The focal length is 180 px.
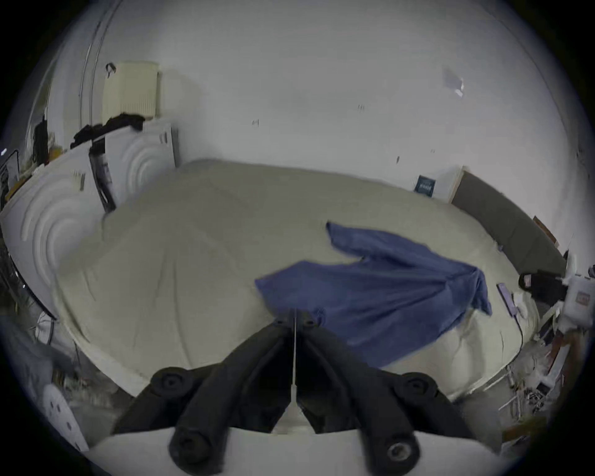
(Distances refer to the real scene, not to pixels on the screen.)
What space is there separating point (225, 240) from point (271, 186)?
1.319 feet

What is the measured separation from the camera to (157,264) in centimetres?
32.7

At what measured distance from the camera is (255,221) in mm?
499

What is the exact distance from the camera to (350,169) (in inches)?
43.09

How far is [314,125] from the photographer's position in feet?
3.09

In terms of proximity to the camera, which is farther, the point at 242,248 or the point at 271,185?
the point at 271,185

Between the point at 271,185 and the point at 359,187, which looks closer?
the point at 271,185

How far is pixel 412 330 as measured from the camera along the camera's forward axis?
10.75 inches

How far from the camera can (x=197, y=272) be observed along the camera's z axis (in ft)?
1.09

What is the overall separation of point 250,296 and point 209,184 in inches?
23.42

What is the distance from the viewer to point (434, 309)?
0.30 metres

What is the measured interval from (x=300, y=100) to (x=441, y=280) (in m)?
1.13

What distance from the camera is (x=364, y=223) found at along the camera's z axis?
567 mm

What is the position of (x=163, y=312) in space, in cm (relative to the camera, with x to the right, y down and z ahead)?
(-25.2, 13.9, 24.8)

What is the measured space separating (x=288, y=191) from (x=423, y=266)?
0.56 meters

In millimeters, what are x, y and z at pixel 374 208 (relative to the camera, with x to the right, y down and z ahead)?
(321, -129, 690)

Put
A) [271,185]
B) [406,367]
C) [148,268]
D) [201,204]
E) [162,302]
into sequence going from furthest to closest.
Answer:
1. [271,185]
2. [201,204]
3. [148,268]
4. [162,302]
5. [406,367]

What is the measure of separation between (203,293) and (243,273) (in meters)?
0.09

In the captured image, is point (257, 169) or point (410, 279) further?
point (257, 169)

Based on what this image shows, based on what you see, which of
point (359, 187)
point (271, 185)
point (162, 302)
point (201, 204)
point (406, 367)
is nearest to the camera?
point (406, 367)

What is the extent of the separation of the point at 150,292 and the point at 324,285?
0.37 m

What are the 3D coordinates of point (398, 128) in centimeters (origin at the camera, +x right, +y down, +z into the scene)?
(65.9, -72.6, 88.2)

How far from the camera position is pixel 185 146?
1.03 m
